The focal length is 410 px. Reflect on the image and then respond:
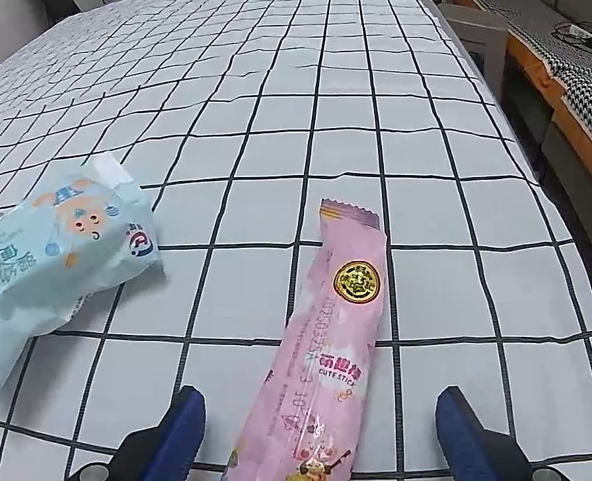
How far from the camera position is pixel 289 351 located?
0.386 ft

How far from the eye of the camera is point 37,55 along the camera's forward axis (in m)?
0.57

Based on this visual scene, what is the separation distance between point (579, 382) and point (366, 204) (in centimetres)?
12.1

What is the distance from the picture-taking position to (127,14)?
0.62 meters

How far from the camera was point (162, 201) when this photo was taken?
0.21m

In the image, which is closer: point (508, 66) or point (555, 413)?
point (555, 413)

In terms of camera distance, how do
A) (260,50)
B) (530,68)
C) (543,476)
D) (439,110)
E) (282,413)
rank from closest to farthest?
(543,476) < (282,413) < (439,110) < (260,50) < (530,68)

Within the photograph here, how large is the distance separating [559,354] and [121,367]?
16.8cm

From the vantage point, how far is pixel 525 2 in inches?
69.90

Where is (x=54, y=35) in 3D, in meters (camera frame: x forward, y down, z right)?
(0.678, -0.459, -0.514)

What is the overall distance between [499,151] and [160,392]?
0.699 feet

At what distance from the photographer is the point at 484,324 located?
5.43 inches

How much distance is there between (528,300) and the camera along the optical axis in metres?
0.14

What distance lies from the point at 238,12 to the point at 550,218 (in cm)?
46.2

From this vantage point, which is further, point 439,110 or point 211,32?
point 211,32

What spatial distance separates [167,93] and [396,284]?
0.25 metres

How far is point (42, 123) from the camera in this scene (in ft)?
1.06

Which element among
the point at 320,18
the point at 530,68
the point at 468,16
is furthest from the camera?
the point at 468,16

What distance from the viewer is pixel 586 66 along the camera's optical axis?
1063 millimetres

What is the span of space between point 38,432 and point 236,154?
0.568 feet

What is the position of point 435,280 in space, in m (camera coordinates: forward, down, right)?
(0.155, 0.015, 0.055)

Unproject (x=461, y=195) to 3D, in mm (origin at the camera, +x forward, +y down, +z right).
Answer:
(189, -24, 81)

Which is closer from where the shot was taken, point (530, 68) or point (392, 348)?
point (392, 348)
